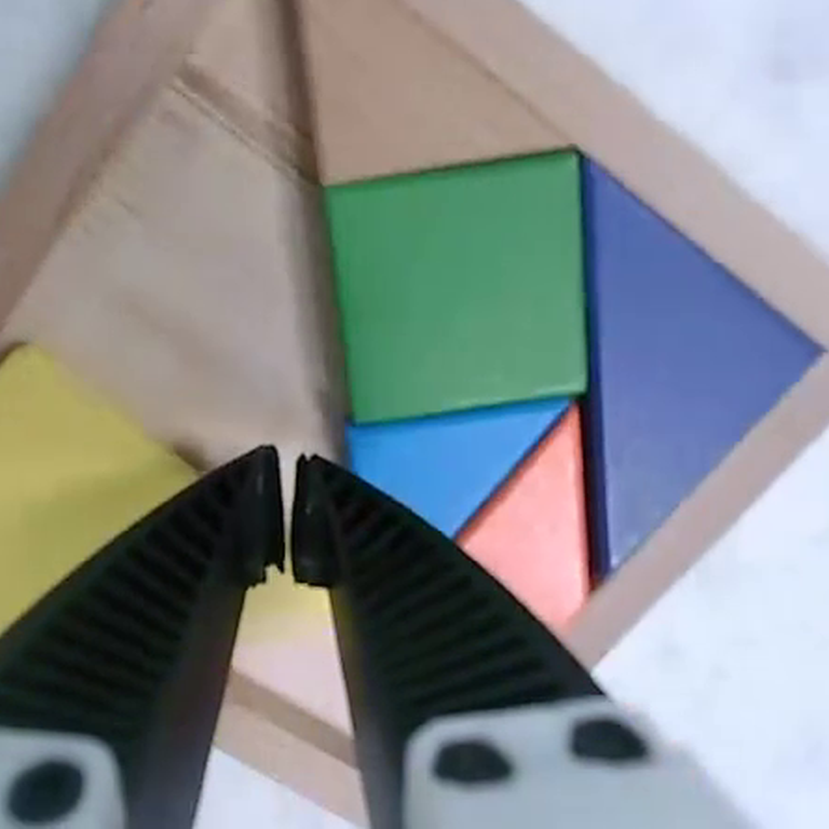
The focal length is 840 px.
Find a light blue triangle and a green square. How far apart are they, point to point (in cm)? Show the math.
Light blue triangle: at (442, 457), depth ≈ 13.0 cm
Green square: at (457, 284), depth ≈ 12.2 cm
Gap across the image ≈ 2.6 cm
Depth gap = 13.0 - 12.2 = 0.8 cm
Straight-line distance = sqrt(gap across the image^2 + depth gap^2) = sqrt(2.6^2 + 0.8^2) = 2.7 cm
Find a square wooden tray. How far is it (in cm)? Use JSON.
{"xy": [62, 215], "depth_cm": 12.2}
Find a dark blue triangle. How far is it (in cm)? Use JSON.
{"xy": [679, 354], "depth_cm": 12.7}
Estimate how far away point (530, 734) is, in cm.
7.7
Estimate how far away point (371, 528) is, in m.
0.109
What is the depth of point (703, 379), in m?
0.128
